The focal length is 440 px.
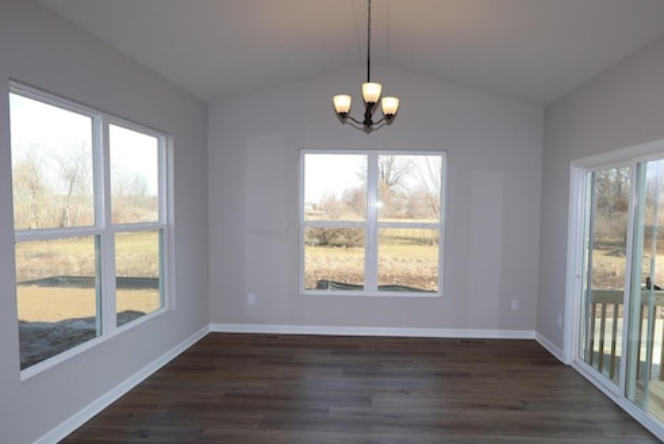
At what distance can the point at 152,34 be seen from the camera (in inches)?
134

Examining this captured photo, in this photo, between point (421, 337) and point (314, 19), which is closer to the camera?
point (314, 19)

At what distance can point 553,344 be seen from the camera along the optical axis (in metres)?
4.44

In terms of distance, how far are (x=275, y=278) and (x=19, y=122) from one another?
3023 mm

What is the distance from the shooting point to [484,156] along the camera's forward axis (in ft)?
16.2

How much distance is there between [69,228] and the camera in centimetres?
314

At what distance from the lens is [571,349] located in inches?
162

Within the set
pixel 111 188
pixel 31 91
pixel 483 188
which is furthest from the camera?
pixel 483 188

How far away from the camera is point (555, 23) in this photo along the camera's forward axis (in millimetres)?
3029

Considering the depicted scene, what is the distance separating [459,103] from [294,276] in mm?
2772

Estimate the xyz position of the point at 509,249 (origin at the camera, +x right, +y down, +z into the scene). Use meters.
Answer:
(2.07, 0.32, 4.95)

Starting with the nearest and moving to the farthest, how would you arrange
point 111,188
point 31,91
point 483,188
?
point 31,91
point 111,188
point 483,188

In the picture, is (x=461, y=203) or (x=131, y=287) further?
(x=461, y=203)

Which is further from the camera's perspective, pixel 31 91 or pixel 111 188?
pixel 111 188

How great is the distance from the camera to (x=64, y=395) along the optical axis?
3.01m

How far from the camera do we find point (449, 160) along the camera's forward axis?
16.4 ft

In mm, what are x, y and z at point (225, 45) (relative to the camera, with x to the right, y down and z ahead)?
(-887, -1487, 3834)

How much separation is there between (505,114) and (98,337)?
452 centimetres

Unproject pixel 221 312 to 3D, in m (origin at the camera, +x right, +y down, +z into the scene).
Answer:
(-1.30, 1.08, 5.36)

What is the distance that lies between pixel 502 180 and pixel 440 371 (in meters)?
2.31

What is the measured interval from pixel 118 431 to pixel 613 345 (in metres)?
3.79

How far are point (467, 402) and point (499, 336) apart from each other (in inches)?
74.4

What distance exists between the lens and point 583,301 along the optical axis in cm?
401
